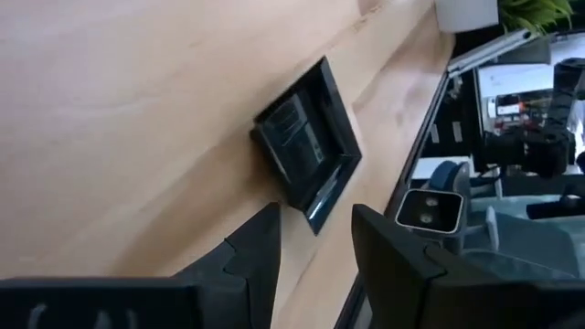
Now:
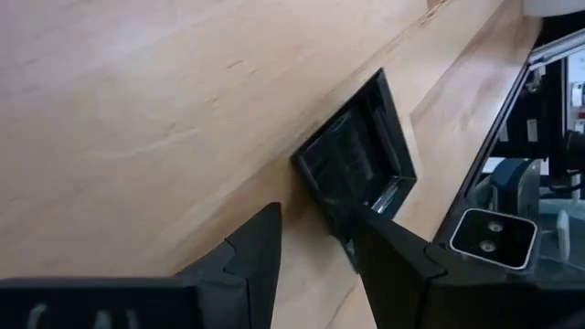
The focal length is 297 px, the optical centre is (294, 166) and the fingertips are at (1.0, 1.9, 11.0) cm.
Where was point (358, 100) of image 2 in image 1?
[306, 83]
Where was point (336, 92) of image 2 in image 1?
[286, 76]
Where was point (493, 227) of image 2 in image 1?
[429, 202]
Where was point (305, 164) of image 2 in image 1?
[265, 137]
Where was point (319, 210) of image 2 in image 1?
[279, 183]
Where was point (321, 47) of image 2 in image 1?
[270, 35]
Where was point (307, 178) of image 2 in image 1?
[268, 151]
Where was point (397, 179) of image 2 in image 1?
[344, 158]
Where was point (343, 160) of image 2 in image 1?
[296, 137]
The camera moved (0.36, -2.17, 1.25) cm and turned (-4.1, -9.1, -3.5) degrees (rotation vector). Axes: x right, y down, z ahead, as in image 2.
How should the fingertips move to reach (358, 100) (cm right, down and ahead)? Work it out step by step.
Match in image 1: (306, 83)
Lens distortion: small
Corrected for the turn = (306, 83) rotated by (4.1, 9.1, 3.5) degrees = (361, 60)
Disparity in y = 60 - 100 = -40 px
Pixels from centre = 60 - 166 = -106 px
Depth = (focal length * move down - pixels from centre * move ahead) / disparity = (297 * (-2.17) - (-106) * 1.25) / (-40) = (-644.49 - (-132.5)) / (-40) = -511.99 / (-40) = 12.8 cm
Right of the camera = (x - centre x) * depth / focal length = (358 - 294) * 12.8 / 297 = 2.8 cm
Down from the camera = (y - centre y) * depth / focal length = (100 - 166) * 12.8 / 297 = -2.8 cm
From the fingertips = (right, down, depth) - fingertips = (2.8, -2.8, 12.8) - (1.0, 1.9, 11.0) = (1.8, -4.7, 1.8) cm
If I closed now, would that point be between the fingertips? no
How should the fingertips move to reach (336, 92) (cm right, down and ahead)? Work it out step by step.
Match in image 1: (286, 76)
Lens distortion: small
Corrected for the turn = (286, 76) rotated by (4.1, 9.1, 3.5) degrees = (340, 52)
Disparity in y = 52 - 92 = -40 px
Pixels from centre = 52 - 166 = -114 px
Depth = (focal length * move down - pixels from centre * move ahead) / disparity = (297 * (-2.17) - (-114) * 1.25) / (-40) = (-644.49 - (-142.5)) / (-40) = -501.99 / (-40) = 12.5 cm
Right of the camera = (x - centre x) * depth / focal length = (336 - 294) * 12.5 / 297 = 1.8 cm
Down from the camera = (y - centre y) * depth / focal length = (92 - 166) * 12.5 / 297 = -3.1 cm
From the fingertips = (right, down, depth) - fingertips = (1.8, -3.1, 12.5) - (1.0, 1.9, 11.0) = (0.8, -5.0, 1.5) cm
If I closed now, would that point be between the fingertips? no
